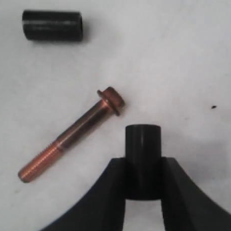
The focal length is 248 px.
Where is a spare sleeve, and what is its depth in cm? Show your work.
Position in the image: (52, 25)
Opposite edges: (52, 40), (53, 11)
Apparent size = √((53 - 52)² + (40 - 11)²) = 29 px
True size ≈ 1.7 cm
Depth = focal length · true size / apparent size = 248 · 1.7 / 29 = 14.5 cm
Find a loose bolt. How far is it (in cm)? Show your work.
Position in the image: (72, 142)
Opposite edges: (32, 180), (118, 93)
Apparent size = √((118 - 32)² + (180 - 93)²) = 122 px
True size ≈ 7.0 cm
Depth = focal length · true size / apparent size = 248 · 7.0 / 122 = 14.2 cm
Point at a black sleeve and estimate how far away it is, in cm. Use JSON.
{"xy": [144, 138], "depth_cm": 11.5}
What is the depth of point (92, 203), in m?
0.078
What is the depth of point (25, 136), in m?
0.150
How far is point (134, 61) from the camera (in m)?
0.163
